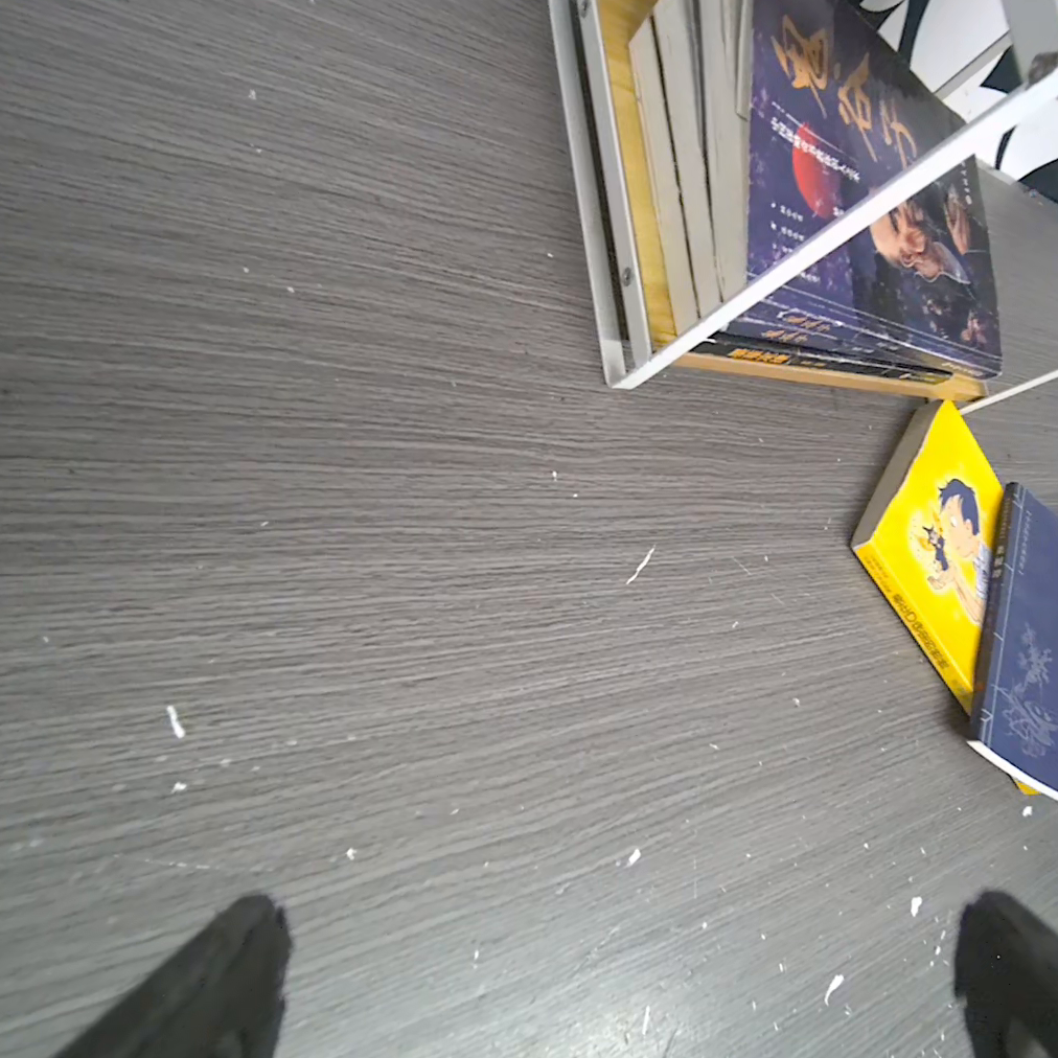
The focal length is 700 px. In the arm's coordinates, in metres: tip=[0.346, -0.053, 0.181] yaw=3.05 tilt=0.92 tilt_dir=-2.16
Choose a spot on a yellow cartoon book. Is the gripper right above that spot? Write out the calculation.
Yellow cartoon book: pixel (922, 536)
Where the gripper would land: (329, 847)
Gap right in the image ≈ 0.327 m
Gap up in the image ≈ 0.153 m
Image right, in the arm's axes = (cos(yaw), sin(yaw)) = (cos(3.05), sin(3.05)) = (-0.996, 0.091)
Image up, in the arm's axes = (-sin(yaw), cos(yaw)) = (-0.091, -0.996)
Move = gap right × image right + gap up × image up = 0.327 × (-0.996, 0.091) + 0.153 × (-0.091, -0.996) = (-0.340, -0.123) m
New position = tip + move = (0.346, -0.053) + (-0.340, -0.123) = (0.006, -0.176) m
Length of the move = √((-0.340)² + (-0.123)²) = 0.362 m
Lined up (within 0.02 m)? 0.362 ≥ 0.02, so no
